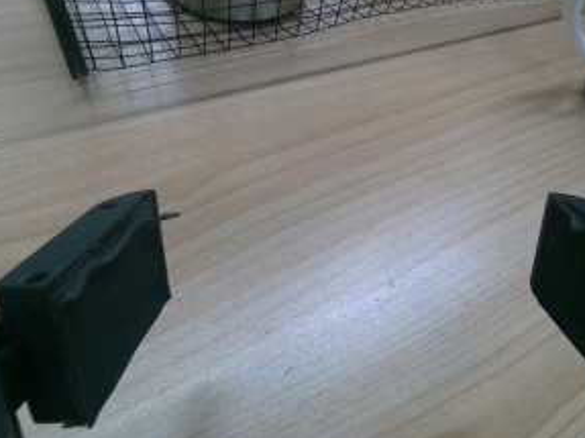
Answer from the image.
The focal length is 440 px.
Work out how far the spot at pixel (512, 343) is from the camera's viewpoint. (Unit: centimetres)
15.3 centimetres.
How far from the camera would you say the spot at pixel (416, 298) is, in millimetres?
161 millimetres.
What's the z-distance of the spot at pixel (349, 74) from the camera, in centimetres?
23.8 centimetres.
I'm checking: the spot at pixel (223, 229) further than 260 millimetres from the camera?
No.
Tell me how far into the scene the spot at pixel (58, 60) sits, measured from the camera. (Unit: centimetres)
22.4 centimetres.
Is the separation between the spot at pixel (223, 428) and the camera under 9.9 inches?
Yes.
